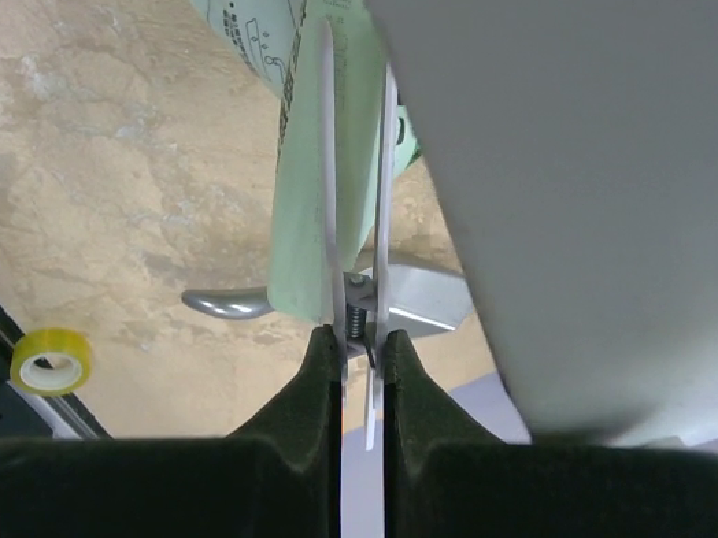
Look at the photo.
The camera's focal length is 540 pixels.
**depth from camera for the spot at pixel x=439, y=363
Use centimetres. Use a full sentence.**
The camera sees the spot at pixel x=439, y=363 at a depth of 54 centimetres.

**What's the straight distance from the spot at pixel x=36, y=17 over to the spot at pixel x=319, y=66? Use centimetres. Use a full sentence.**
As the crow flies, the spot at pixel x=36, y=17 to the spot at pixel x=319, y=66 is 20 centimetres.

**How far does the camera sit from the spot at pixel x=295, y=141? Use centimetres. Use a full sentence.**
The camera is separated from the spot at pixel x=295, y=141 by 16 centimetres.

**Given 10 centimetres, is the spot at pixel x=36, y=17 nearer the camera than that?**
Nope

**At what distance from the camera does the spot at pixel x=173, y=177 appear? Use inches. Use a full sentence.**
The distance between the lens and the spot at pixel x=173, y=177 is 13 inches.

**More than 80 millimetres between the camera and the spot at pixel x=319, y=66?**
Yep

